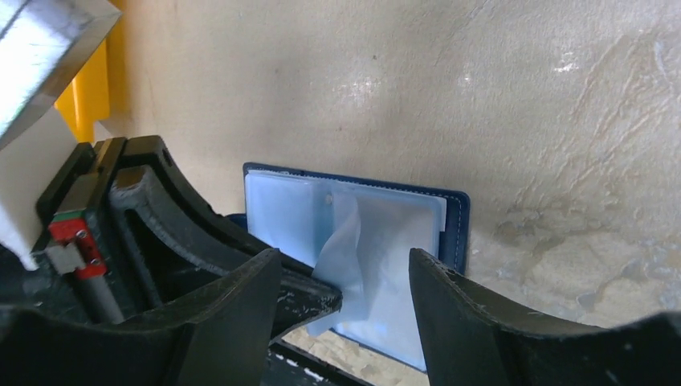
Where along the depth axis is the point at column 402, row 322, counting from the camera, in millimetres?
197

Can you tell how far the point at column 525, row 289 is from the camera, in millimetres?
156

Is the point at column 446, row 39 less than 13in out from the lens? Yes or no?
yes

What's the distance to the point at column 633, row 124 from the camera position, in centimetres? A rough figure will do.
12

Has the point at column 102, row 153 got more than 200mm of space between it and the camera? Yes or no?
no

